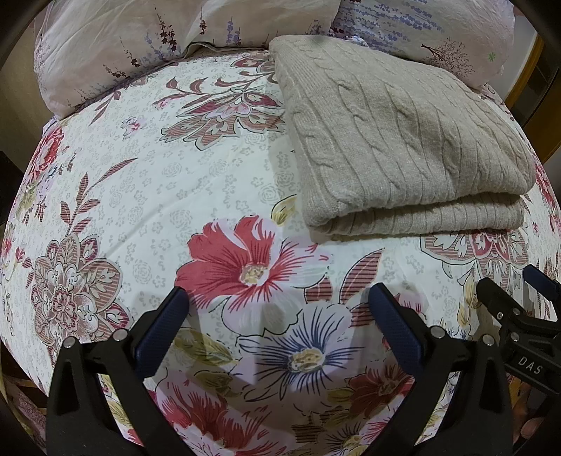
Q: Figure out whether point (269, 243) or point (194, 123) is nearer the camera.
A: For point (194, 123) versus point (269, 243), closer to the camera is point (269, 243).
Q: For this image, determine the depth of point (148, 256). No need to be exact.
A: From the look of it, point (148, 256) is 109 millimetres from the camera.
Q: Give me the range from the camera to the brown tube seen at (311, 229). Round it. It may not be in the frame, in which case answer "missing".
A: missing
